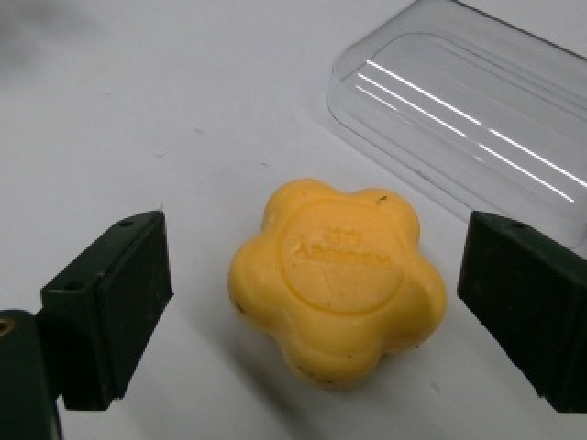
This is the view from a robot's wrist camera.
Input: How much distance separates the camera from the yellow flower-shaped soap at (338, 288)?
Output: 10.8 centimetres
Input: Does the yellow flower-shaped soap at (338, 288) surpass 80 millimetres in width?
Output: No
